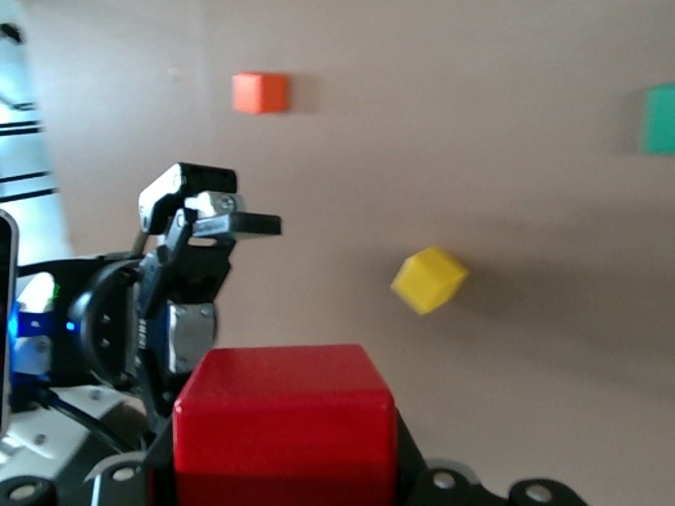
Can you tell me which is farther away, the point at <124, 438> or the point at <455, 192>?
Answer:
The point at <455, 192>
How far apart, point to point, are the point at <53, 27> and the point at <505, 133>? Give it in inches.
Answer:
43.0 in
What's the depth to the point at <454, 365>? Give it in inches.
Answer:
24.6 in
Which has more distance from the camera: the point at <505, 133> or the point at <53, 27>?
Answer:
The point at <53, 27>
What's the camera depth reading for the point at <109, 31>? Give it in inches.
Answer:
38.1 in
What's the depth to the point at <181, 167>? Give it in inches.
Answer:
10.7 in
